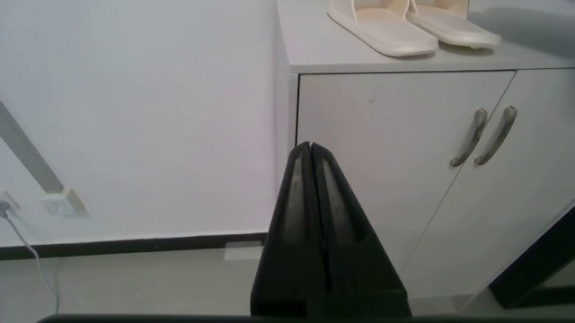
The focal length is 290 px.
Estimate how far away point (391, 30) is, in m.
0.36
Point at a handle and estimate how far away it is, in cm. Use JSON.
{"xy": [509, 113], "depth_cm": 38.2}
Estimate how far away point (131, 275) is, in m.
0.95
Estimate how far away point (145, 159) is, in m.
0.76
